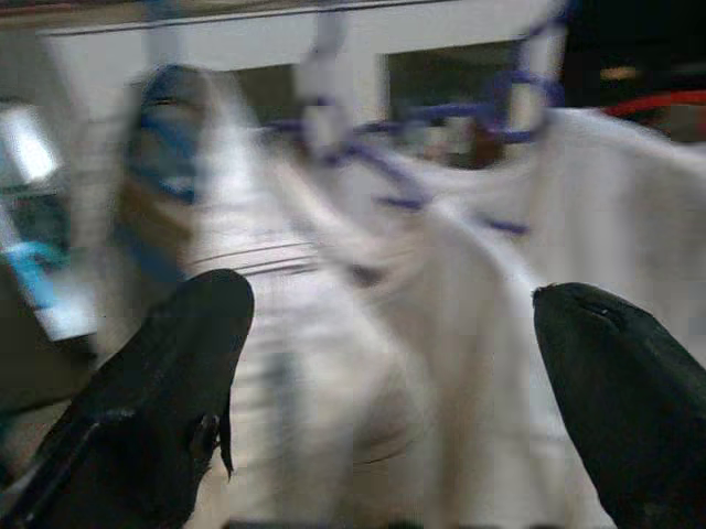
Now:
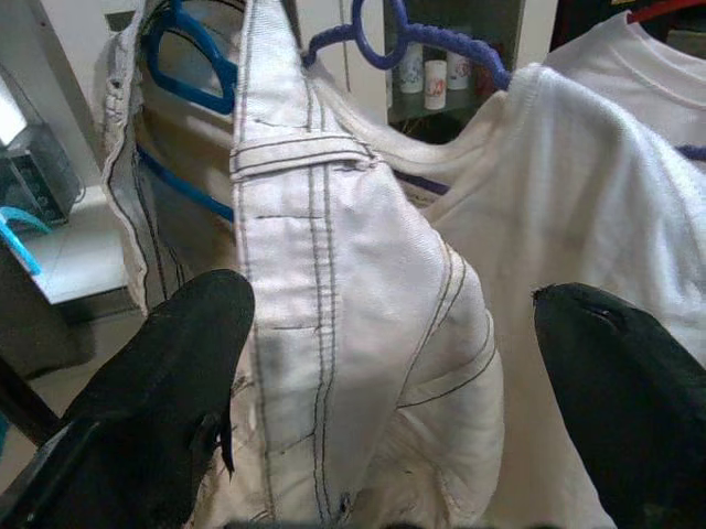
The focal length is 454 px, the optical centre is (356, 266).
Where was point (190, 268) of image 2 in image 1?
hidden
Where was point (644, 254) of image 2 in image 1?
hidden
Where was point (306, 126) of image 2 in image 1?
[268, 234]
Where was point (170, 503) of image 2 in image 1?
on the gripper
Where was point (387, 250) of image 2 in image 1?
[332, 341]
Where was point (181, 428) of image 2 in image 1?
on the gripper
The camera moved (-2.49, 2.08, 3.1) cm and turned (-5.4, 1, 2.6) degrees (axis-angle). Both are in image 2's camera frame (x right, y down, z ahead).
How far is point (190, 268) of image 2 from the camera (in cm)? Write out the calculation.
Match in image 1: hidden, so can't triangulate
Estimated depth ≈ 26.7 cm
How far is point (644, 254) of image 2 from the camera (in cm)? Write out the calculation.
Match in image 1: hidden, so can't triangulate
Estimated depth ≈ 17.3 cm
